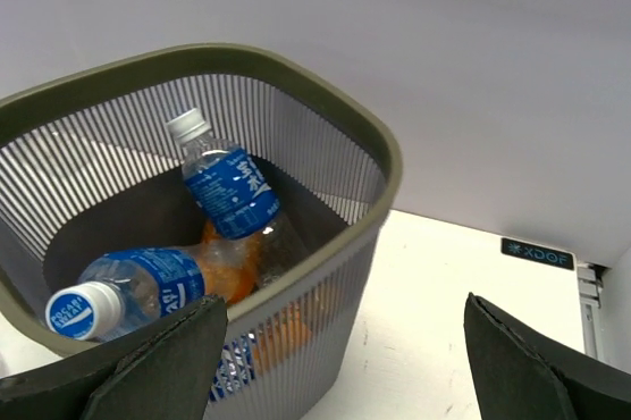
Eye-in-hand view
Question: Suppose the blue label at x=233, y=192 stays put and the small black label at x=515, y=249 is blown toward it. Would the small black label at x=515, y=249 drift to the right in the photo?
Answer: no

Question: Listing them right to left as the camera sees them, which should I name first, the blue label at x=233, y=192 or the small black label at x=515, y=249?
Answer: the small black label

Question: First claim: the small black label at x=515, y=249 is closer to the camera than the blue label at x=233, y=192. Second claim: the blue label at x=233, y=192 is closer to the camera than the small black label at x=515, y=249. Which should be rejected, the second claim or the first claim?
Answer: the first claim

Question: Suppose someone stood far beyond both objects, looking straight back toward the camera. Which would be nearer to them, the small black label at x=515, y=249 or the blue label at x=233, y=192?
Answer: the small black label

